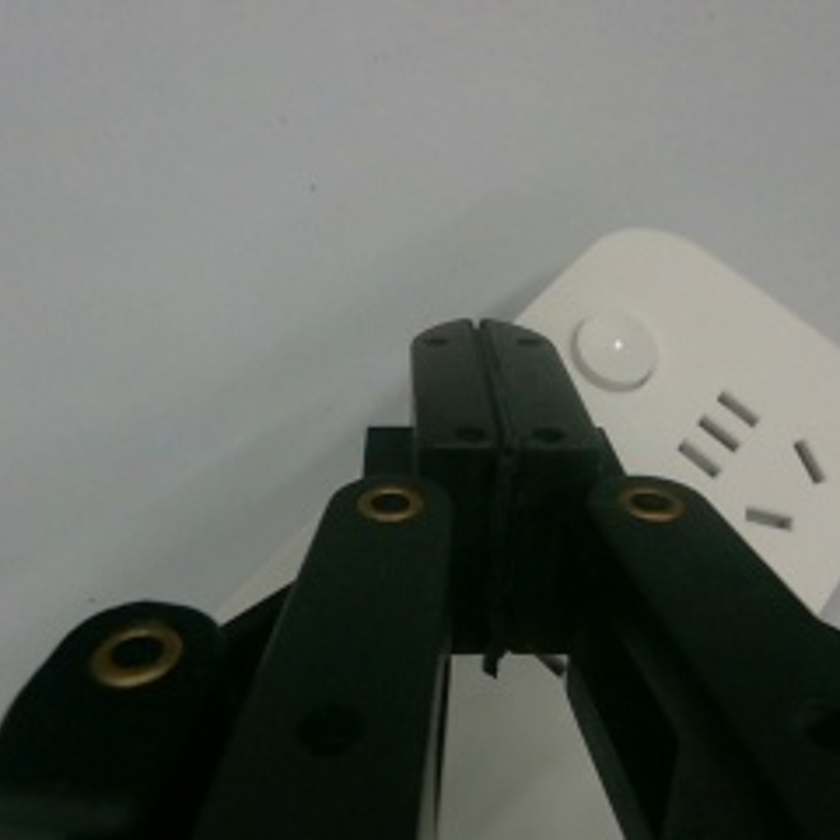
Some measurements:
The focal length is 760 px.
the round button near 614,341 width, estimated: 0.6 inches
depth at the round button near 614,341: 5.1 inches
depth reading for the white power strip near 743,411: 5.1 inches
